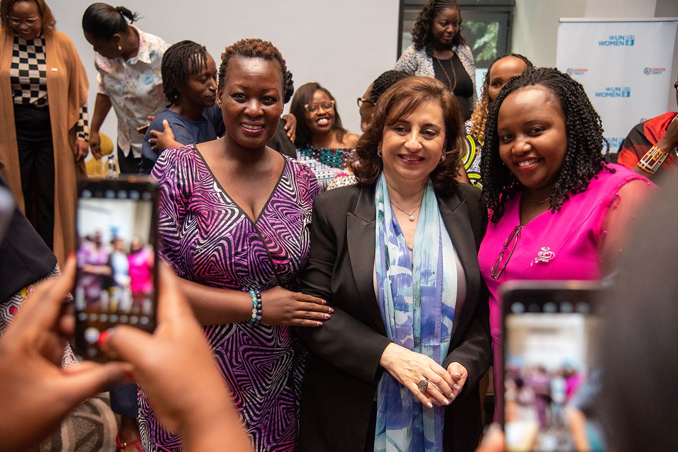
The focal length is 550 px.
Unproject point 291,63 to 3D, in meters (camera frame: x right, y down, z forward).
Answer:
(-0.49, -1.69, 5.76)

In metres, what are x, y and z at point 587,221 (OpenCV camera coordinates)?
(0.69, -0.01, 1.55)

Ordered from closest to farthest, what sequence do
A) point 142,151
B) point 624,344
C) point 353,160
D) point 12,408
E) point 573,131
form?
point 624,344
point 12,408
point 573,131
point 353,160
point 142,151

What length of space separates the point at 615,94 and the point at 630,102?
0.49ft

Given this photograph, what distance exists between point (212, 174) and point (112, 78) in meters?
2.63

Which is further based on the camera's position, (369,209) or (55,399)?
(369,209)

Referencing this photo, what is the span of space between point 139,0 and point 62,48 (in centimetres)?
204

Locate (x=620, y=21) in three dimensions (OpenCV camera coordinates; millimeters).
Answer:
(2499, -1816, 4926)

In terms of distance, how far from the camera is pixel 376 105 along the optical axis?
2.04m

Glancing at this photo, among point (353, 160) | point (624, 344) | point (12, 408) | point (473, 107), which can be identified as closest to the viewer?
point (624, 344)

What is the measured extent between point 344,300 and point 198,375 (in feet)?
3.77

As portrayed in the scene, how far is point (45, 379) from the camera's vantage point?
684mm

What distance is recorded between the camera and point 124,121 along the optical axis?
404 cm

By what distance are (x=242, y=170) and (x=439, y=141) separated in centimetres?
69

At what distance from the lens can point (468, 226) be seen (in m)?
1.91

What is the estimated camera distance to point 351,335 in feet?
5.81

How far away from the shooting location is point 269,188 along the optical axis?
191cm

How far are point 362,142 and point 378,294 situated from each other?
0.58 meters

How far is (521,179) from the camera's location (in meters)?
1.74

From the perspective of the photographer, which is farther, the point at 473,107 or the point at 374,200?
the point at 473,107

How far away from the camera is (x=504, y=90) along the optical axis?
5.90ft

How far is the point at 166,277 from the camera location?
86 centimetres

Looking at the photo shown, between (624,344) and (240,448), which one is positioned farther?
(240,448)
